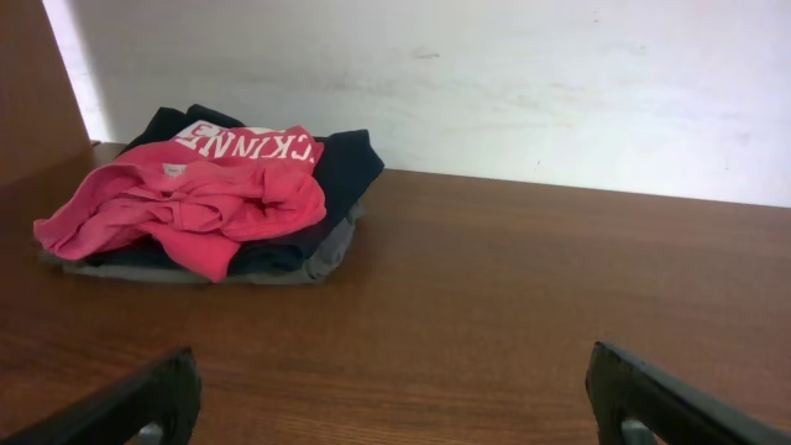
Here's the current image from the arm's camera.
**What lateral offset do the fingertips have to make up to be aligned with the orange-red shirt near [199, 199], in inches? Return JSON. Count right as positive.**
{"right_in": -6.3}

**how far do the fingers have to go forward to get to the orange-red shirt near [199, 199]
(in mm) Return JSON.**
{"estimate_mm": 232}

